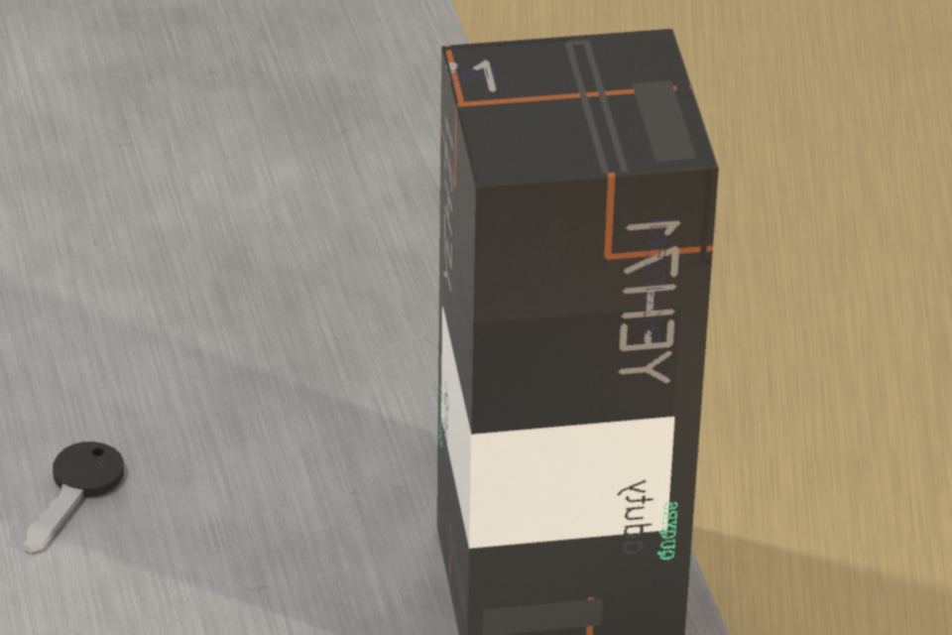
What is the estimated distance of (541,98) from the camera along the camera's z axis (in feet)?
3.213

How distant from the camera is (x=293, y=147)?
1.271m

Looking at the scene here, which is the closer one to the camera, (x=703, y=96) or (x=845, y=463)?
(x=845, y=463)

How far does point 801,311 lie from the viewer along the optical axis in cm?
120.7

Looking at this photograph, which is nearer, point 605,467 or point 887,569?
point 605,467

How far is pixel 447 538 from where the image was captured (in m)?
1.089

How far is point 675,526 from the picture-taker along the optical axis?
1.041 metres

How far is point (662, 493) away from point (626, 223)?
10.2 centimetres

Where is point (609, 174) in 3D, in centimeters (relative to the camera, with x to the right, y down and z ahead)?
(3.6, -3.9, 95.4)

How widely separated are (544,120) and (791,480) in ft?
0.709

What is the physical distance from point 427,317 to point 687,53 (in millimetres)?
184

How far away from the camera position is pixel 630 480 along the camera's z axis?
1.026 m

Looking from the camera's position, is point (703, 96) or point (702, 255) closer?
point (702, 255)

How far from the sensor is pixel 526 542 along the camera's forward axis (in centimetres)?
103.6

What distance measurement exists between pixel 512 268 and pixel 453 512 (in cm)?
12.3

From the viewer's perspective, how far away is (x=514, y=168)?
3.133 ft

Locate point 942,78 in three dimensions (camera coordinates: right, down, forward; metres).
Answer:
(0.173, -0.088, 1.311)
